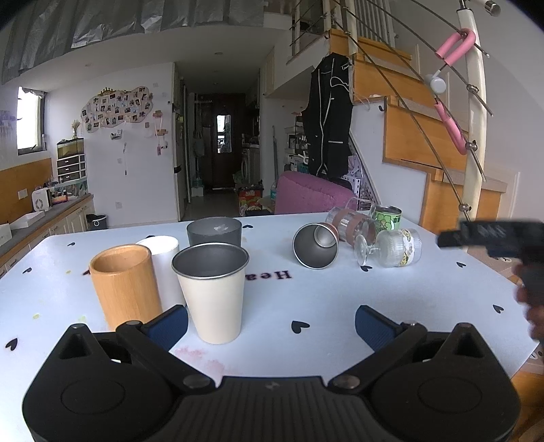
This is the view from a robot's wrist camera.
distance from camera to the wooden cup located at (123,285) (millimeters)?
203 mm
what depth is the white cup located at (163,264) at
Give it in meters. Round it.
0.28 m
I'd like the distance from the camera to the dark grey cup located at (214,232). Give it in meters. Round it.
0.33 m
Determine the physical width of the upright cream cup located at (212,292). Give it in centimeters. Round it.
7 cm
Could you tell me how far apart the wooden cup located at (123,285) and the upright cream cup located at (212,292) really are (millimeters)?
87 mm
